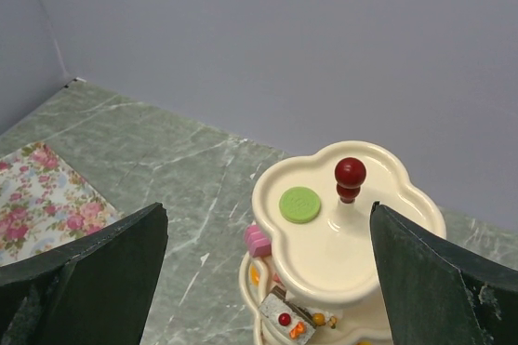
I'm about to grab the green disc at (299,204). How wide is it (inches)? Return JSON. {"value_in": 1.7}
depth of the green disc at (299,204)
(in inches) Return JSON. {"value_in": 15.6}
